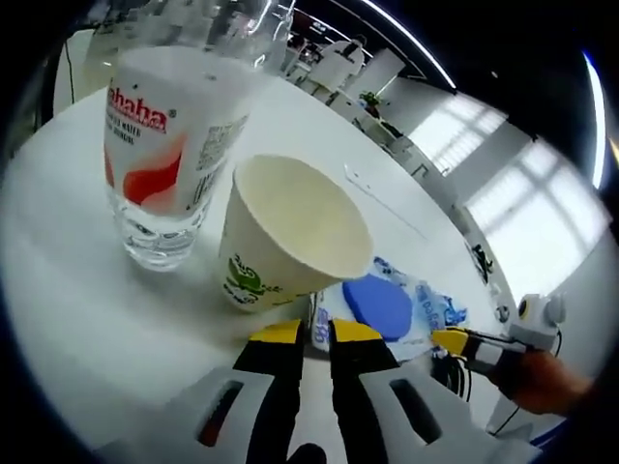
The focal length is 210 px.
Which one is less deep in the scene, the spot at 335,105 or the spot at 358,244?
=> the spot at 358,244
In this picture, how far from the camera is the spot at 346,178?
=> about 36.6 centimetres
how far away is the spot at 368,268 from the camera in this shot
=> about 9.0 centimetres
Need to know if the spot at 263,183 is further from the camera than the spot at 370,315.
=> no
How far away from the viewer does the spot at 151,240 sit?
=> about 7.1 centimetres
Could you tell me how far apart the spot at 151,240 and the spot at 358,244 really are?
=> about 10.0 centimetres
